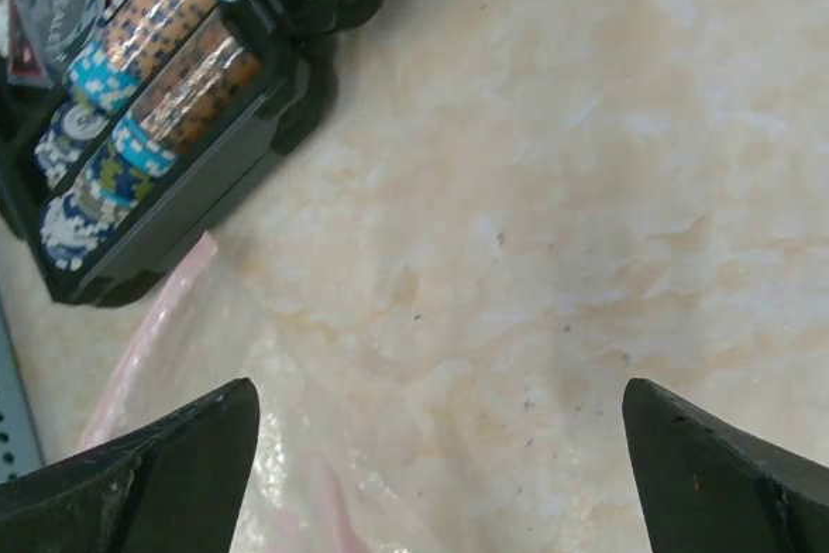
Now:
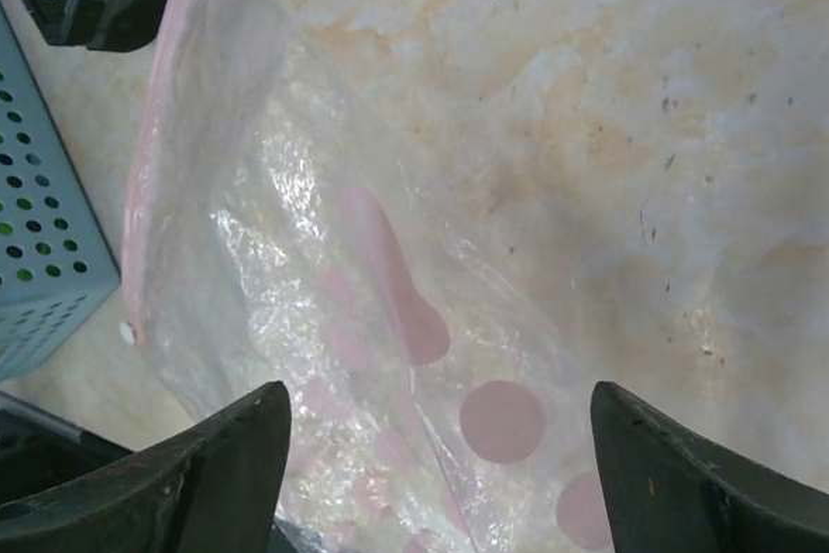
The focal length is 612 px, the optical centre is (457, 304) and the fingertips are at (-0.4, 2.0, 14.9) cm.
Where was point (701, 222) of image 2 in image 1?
[550, 485]
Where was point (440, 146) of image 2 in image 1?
[370, 412]
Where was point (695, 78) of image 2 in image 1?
[545, 391]
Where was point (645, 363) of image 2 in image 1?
out of view
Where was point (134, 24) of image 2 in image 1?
[127, 291]
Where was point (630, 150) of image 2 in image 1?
[504, 432]
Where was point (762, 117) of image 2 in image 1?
[584, 421]
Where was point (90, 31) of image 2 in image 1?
[94, 296]
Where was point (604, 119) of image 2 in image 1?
[487, 409]
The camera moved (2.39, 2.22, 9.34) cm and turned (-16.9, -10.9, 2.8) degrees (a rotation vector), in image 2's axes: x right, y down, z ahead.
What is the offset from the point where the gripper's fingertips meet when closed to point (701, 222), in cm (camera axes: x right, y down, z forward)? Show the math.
In image 1: (550, 485)
Lens distortion: small
Corrected for the turn = (550, 485) rotated by (16.9, 10.9, -2.8) degrees = (673, 295)
Parallax in y = 295 - 222 = 73 px
Pixels from centre = 295 - 304 = -9 px
Depth = (focal length * move down - pixels from centre * move ahead) / parallax = (612 * 2.22 - (-9) * 9.34) / 73 = (1358.64 - (-84.06)) / 73 = 1442.7 / 73 = 19.8 cm
Right of the camera = (x - centre x) * depth / focal length = (701 - 457) * 19.8 / 612 = 7.9 cm
Down from the camera = (y - centre y) * depth / focal length = (222 - 304) * 19.8 / 612 = -2.7 cm
From the fingertips = (right, down, depth) - fingertips = (7.9, -2.7, 19.8) - (-0.4, 2.0, 14.9) = (8.3, -4.7, 4.9) cm
Between the fingers? no
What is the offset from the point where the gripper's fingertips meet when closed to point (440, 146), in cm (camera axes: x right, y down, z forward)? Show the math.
In image 1: (370, 412)
Lens distortion: small
Corrected for the turn = (370, 412) rotated by (16.9, 10.9, -2.8) degrees = (489, 231)
Parallax in y = 231 - 146 = 85 px
Pixels from centre = 231 - 304 = -73 px
Depth = (focal length * move down - pixels from centre * move ahead) / parallax = (612 * 2.22 - (-73) * 9.34) / 85 = (1358.64 - (-681.82)) / 85 = 2040.46 / 85 = 24.0 cm
Right of the camera = (x - centre x) * depth / focal length = (440 - 457) * 24.0 / 612 = -0.7 cm
Down from the camera = (y - centre y) * depth / focal length = (146 - 304) * 24.0 / 612 = -6.2 cm
From the fingertips = (right, down, depth) - fingertips = (-0.7, -6.2, 24.0) - (-0.4, 2.0, 14.9) = (-0.3, -8.2, 9.1) cm
Between the fingers? no
